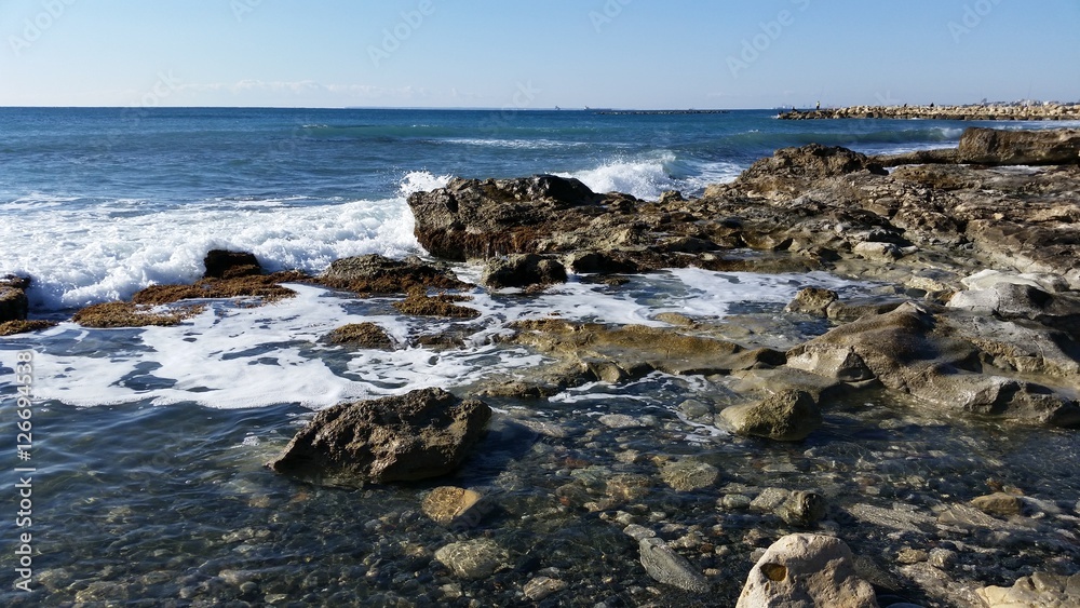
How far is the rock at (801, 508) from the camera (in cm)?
470.3
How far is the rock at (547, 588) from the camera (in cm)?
406.6
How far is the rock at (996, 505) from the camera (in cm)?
478.1
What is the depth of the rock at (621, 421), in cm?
619.5
